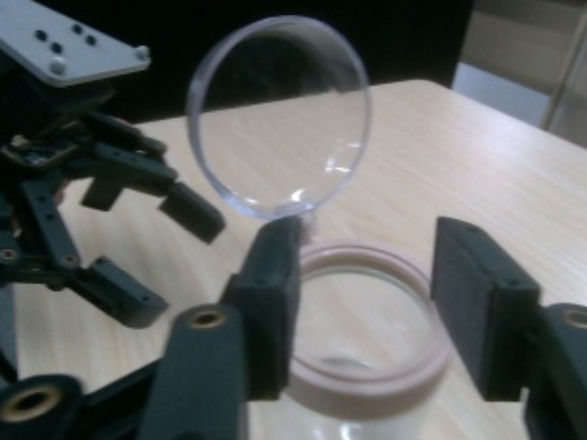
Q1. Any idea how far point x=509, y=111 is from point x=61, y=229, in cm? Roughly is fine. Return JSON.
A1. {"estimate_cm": 206}

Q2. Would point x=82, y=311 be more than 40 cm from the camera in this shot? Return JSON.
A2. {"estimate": false}

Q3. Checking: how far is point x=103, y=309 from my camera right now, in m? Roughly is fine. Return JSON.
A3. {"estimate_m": 0.20}

